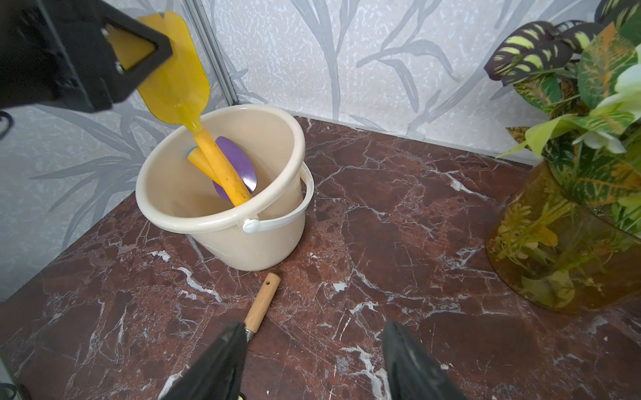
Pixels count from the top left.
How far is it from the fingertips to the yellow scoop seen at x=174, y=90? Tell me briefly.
25.4 centimetres from the fingertips.

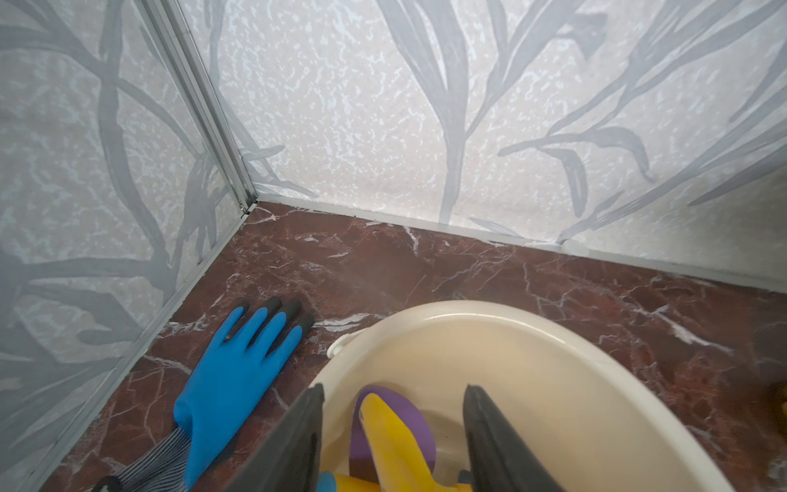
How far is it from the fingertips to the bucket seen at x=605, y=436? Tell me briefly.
15.8 centimetres from the fingertips.

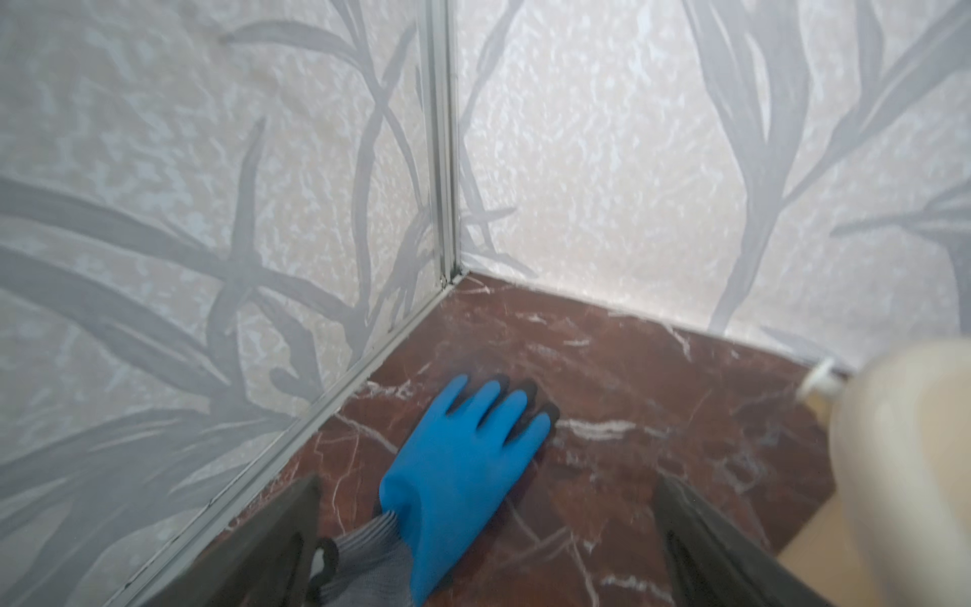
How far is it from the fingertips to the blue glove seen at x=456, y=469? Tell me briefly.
15.5 centimetres from the fingertips.

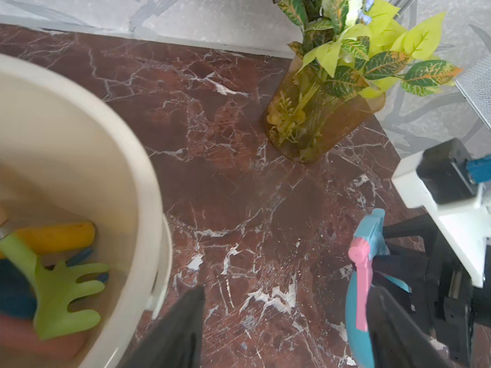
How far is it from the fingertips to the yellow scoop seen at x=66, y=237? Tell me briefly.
25.7 centimetres from the fingertips.

